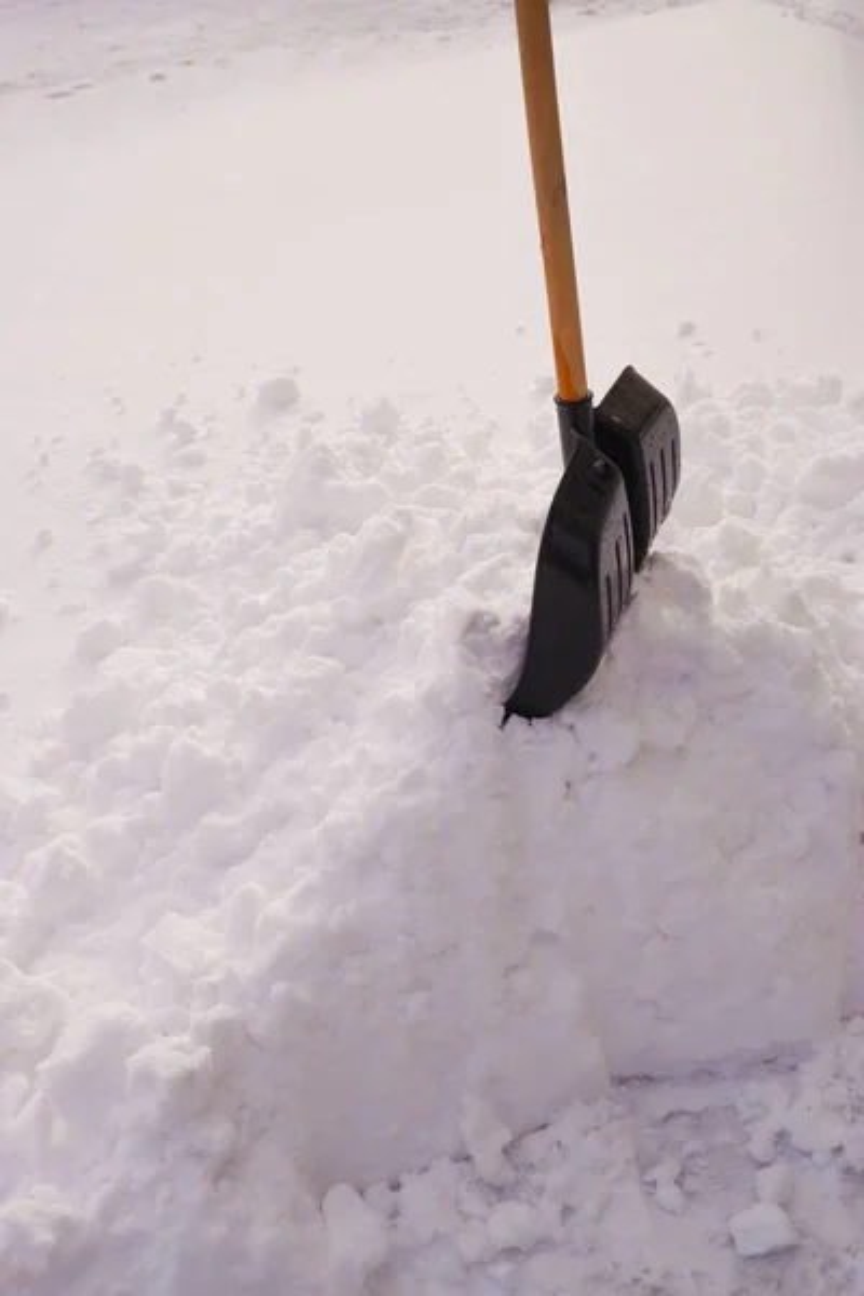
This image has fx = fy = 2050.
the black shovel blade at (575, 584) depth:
2.52m
